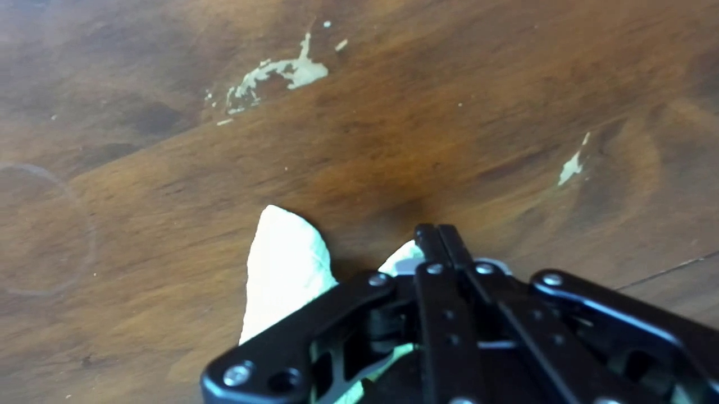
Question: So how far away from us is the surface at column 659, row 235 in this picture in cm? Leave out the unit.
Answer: 19.2

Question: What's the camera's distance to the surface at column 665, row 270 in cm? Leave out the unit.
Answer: 19.8

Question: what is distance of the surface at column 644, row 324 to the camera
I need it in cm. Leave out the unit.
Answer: 9.9

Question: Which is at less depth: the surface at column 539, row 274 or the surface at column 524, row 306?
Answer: surface at column 524, row 306

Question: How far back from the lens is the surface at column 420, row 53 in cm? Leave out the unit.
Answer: 16.2

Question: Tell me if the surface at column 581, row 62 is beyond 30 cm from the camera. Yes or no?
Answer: No.

